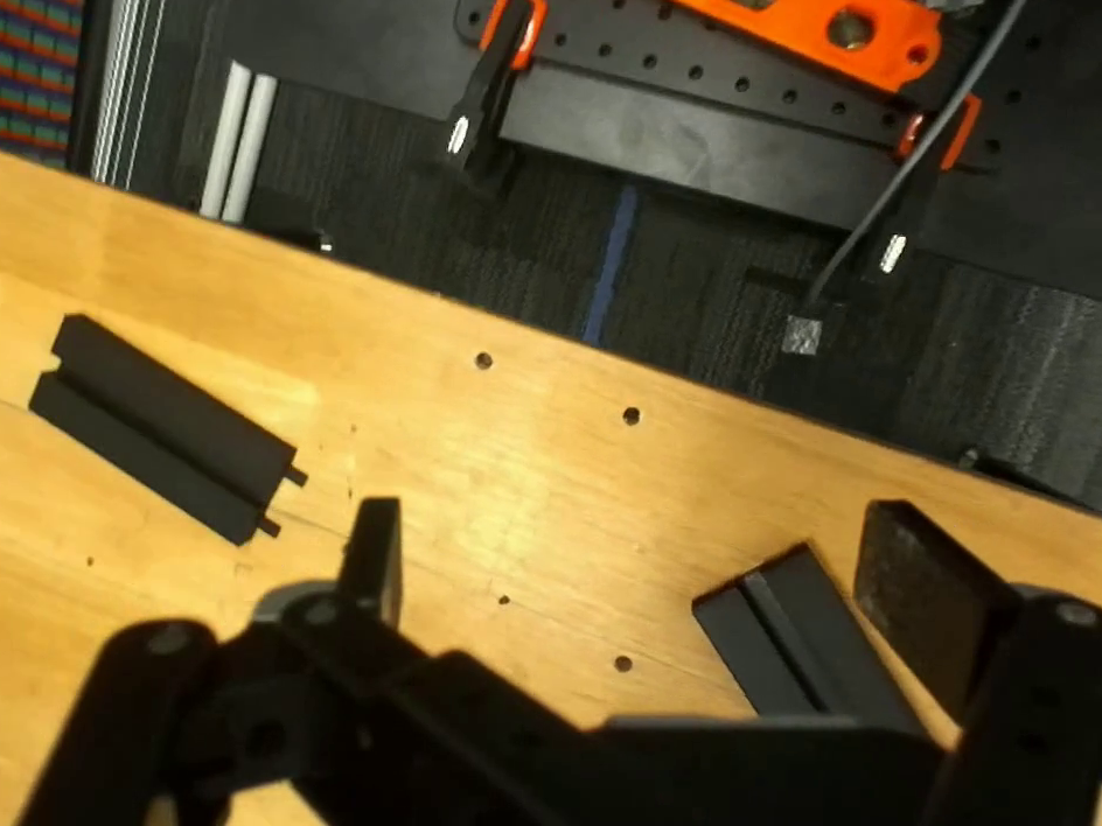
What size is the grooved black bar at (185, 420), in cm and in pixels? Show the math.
Real span ≈ 15.8 cm
Edge pixels: (56, 337), (280, 481)
Span in the image = √((280 - 56)² + (481 - 337)²) = 266 px
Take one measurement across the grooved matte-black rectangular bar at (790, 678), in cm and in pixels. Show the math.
Real span ≈ 6.0 cm
Edge pixels: (752, 703), (861, 633)
Span in the image = √((861 - 752)² + (703 - 633)²) = 130 px
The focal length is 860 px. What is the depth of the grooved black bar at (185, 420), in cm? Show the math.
Distance = focal length · real span / span in the image = 860 · 15.8 / 266 = 51.1 cm
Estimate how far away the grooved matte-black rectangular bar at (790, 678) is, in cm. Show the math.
Distance = focal length · real span / span in the image = 860 · 6.0 / 130 = 39.7 cm
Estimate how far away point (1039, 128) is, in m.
0.42
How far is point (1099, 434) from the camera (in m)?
1.14
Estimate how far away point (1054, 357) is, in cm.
113.8
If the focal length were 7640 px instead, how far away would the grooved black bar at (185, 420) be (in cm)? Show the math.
Distance = focal length · real span / span in the image = 7640 · 15.8 / 266 = 453.8 cm
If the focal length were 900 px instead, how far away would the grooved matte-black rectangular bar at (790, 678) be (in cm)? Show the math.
Distance = focal length · real span / span in the image = 900 · 6.0 / 130 = 41.5 cm
